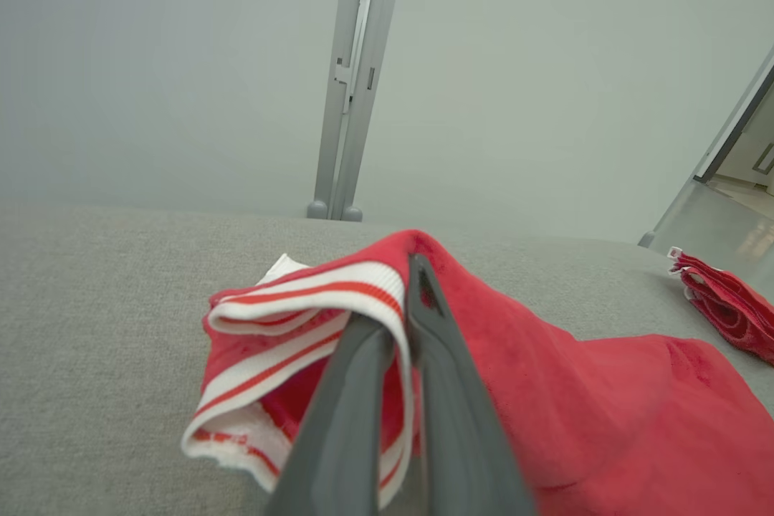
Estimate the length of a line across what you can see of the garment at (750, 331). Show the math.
Actual size: about 5.3 cm
Endpoints: (739, 348), (769, 305)
Apparent size = sqrt((769 - 739)^2 + (348 - 305)^2) = 52 px
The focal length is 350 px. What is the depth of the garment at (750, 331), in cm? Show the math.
Depth = focal length * actual size / apparent size = 350 * 5.3 / 52 = 35.7 cm
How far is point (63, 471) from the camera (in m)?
0.142
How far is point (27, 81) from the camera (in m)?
0.472
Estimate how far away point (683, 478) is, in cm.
19.3
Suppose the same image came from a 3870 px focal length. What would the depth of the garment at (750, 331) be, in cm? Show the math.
Depth = focal length * actual size / apparent size = 3870 * 5.3 / 52 = 394.4 cm
